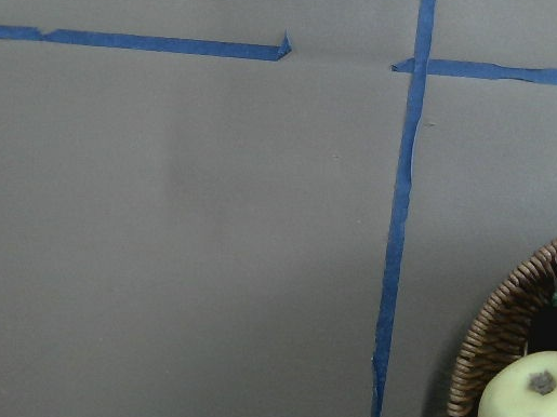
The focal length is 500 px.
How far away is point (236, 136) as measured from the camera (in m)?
0.339

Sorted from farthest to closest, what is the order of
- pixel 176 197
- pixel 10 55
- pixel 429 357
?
pixel 10 55, pixel 176 197, pixel 429 357

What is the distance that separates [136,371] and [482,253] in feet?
0.791

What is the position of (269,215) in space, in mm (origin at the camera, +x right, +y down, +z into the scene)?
(-6, 5, 333)

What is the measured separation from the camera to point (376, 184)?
1.058ft

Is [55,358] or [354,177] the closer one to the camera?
[354,177]

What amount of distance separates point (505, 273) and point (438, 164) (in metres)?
0.079

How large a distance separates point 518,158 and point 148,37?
26.0 cm

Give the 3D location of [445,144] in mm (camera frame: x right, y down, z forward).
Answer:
(106, -41, 317)

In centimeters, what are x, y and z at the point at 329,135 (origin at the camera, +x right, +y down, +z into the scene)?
(3.4, -4.8, 32.9)

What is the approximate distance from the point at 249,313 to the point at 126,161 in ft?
0.446

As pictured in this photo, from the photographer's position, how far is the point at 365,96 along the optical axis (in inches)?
12.84

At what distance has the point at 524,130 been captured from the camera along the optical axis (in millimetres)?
310

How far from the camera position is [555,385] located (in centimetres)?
23.6

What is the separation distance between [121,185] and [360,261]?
0.172m

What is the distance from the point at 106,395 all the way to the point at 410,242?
0.756 ft

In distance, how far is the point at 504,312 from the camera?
0.890ft

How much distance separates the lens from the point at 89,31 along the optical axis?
35.9cm

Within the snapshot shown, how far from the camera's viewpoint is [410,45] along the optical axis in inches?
12.71

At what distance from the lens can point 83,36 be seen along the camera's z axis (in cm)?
36.0

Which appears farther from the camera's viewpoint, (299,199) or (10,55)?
(10,55)

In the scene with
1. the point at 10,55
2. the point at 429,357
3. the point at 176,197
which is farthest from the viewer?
the point at 10,55
